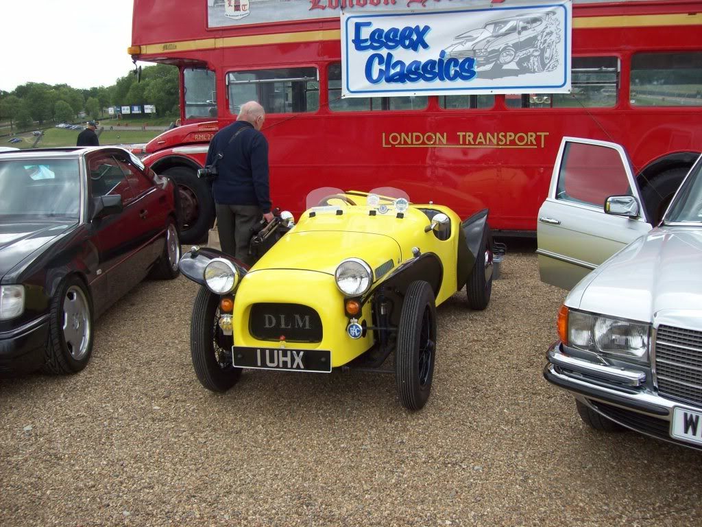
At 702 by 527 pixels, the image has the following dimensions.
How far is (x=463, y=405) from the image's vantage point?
406cm

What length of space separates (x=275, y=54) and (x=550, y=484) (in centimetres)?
672

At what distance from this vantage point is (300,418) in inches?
156

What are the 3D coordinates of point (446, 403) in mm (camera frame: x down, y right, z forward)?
(874, 599, 4102)

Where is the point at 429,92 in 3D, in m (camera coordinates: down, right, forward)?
(-2.09, 0.96, 7.98)

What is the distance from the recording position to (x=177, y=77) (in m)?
9.54

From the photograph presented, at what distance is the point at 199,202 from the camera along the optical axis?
9.50 m

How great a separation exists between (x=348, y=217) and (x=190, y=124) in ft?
18.3

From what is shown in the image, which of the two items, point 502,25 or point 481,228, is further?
point 502,25

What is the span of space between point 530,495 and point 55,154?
478cm

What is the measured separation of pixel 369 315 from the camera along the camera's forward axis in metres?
3.92

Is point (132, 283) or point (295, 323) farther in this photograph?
point (132, 283)

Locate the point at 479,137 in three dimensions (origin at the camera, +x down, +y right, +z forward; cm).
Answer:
(-154, 157, 798)

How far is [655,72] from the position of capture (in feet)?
24.0

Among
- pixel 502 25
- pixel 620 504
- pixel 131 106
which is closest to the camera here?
pixel 620 504

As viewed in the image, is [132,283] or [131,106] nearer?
[132,283]

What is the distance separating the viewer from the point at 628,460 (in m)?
3.35

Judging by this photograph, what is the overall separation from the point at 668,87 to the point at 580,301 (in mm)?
5356

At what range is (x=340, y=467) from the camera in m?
3.40

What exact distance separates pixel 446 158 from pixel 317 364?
5.09 m

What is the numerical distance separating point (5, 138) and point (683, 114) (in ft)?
23.7

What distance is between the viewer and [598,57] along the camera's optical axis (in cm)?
743

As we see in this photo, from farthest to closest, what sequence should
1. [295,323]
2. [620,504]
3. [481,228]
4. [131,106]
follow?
[131,106], [481,228], [295,323], [620,504]
